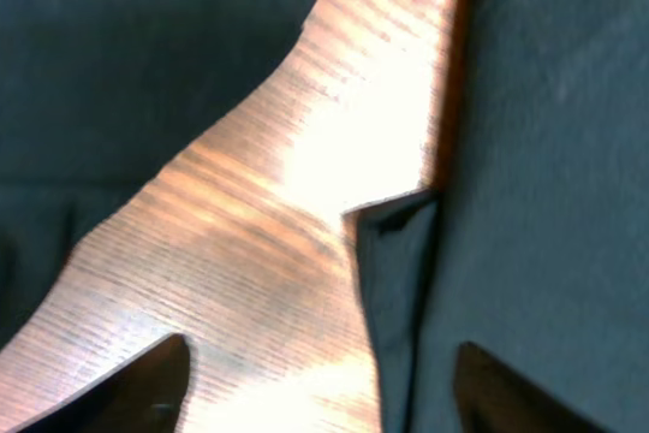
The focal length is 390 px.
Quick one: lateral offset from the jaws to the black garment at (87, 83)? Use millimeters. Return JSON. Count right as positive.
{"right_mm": -73}
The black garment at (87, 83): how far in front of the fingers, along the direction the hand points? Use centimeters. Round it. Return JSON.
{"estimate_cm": 5}
